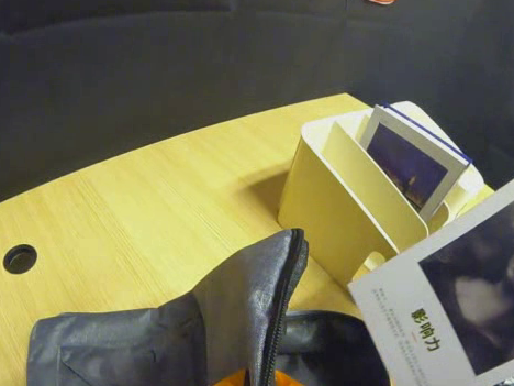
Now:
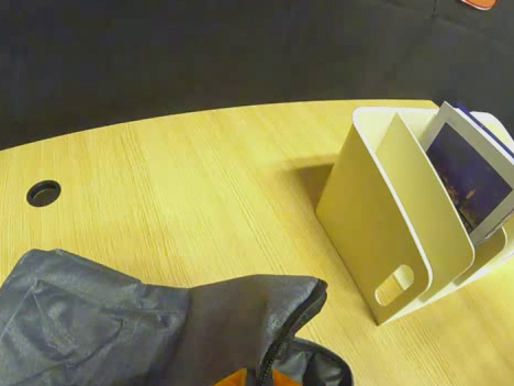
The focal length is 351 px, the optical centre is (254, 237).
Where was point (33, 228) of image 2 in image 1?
[23, 295]
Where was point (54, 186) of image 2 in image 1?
[27, 249]
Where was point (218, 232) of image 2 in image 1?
[202, 260]
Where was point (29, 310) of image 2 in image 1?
[69, 378]
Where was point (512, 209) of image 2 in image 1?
[450, 186]
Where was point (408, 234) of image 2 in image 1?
[370, 225]
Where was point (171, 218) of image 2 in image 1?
[155, 256]
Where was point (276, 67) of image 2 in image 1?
[208, 93]
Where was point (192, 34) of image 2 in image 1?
[130, 74]
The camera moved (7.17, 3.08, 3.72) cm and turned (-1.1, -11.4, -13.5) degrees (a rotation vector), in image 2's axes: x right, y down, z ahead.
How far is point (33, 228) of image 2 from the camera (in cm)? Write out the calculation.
In image 1: (23, 295)
Lens distortion: too large to triangulate
Estimated depth ≈ 44.9 cm
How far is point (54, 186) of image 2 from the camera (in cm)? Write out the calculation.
In image 1: (27, 249)
Lens distortion: too large to triangulate
Estimated depth ≈ 49.9 cm
